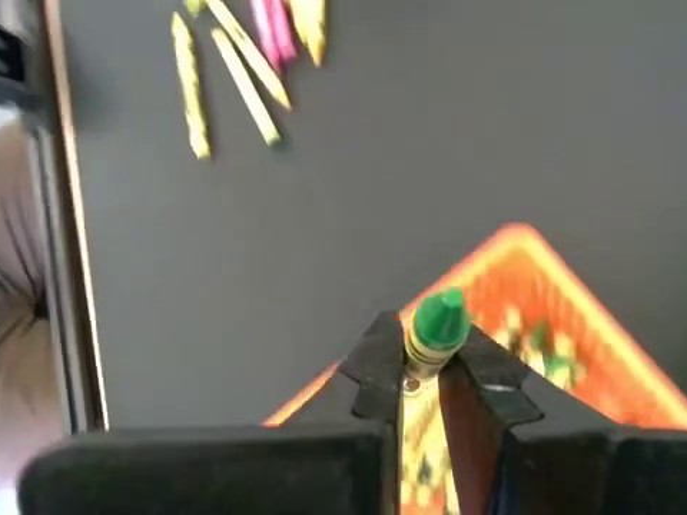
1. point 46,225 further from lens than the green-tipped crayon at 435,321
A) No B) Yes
B) Yes
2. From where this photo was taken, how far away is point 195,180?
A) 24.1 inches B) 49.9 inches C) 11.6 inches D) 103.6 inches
C) 11.6 inches
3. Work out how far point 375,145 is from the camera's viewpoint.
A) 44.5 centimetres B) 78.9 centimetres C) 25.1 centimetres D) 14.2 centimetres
C) 25.1 centimetres
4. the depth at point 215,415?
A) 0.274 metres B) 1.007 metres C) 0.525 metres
A) 0.274 metres
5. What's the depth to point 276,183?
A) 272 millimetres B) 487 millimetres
A) 272 millimetres
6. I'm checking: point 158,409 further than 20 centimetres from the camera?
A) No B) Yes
B) Yes
